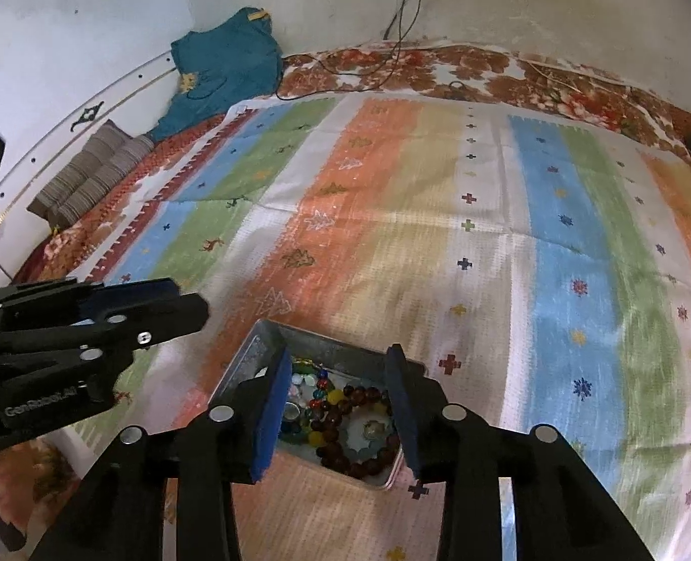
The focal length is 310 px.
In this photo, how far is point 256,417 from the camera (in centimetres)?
8.0

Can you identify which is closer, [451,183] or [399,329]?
[399,329]

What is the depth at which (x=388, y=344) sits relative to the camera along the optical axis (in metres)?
0.285

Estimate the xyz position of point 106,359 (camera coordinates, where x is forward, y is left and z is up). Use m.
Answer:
(0.072, 0.072, -0.024)

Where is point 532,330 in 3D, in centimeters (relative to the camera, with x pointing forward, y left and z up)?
(26.1, -18.2, -4.8)

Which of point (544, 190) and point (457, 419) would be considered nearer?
point (457, 419)

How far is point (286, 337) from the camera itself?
0.253m

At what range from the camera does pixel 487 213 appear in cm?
35.6

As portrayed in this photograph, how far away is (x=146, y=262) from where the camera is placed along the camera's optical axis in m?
0.414

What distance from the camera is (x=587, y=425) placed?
192mm

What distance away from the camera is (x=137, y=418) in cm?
25.4

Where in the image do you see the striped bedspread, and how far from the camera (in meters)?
[495, 233], 0.335 meters

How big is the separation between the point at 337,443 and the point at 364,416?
3.2 cm

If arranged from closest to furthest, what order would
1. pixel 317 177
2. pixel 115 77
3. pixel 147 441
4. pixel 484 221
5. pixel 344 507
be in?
pixel 147 441 → pixel 344 507 → pixel 484 221 → pixel 317 177 → pixel 115 77

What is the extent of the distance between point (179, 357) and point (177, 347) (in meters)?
0.013

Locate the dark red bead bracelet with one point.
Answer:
[358, 435]

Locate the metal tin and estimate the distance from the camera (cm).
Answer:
[262,348], 25.5 cm

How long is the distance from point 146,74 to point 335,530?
51.85 inches

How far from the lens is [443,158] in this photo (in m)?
0.443

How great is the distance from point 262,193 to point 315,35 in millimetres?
802
